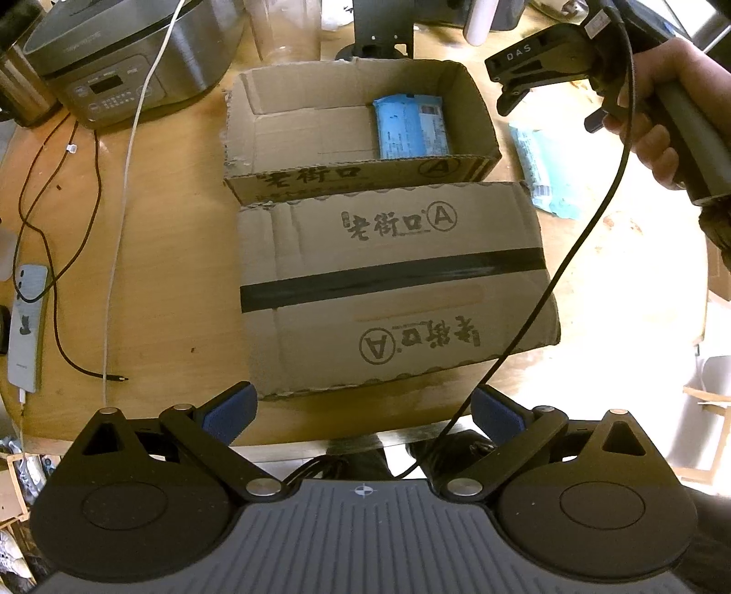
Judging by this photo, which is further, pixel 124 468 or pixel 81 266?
pixel 81 266

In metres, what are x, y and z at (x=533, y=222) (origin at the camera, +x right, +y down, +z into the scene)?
(0.134, -0.064, 0.235)

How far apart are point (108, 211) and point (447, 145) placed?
0.39 meters

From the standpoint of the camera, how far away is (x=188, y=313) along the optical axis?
29.3 centimetres

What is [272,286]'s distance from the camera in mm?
214

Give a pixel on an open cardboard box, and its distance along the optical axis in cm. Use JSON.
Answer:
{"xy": [283, 123], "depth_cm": 32.4}

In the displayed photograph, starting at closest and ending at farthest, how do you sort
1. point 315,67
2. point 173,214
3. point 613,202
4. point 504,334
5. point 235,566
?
1. point 235,566
2. point 504,334
3. point 315,67
4. point 173,214
5. point 613,202

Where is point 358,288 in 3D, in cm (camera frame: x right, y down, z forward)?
(-0.2, -1.0, 21.8)

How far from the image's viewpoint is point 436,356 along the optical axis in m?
0.21

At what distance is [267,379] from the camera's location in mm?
204

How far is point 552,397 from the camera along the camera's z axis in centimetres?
30.4

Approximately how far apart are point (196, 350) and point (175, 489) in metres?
0.26

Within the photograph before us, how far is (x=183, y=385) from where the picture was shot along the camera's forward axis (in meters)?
0.28

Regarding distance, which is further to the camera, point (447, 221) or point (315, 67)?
point (315, 67)

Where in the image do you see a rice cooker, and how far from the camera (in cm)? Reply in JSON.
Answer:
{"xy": [123, 60], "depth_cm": 19.5}

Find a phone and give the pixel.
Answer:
(25, 329)

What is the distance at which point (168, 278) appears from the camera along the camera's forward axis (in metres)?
0.30

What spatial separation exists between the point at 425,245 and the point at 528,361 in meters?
0.18

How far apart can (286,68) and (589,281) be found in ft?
1.30

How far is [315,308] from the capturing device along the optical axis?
214 mm
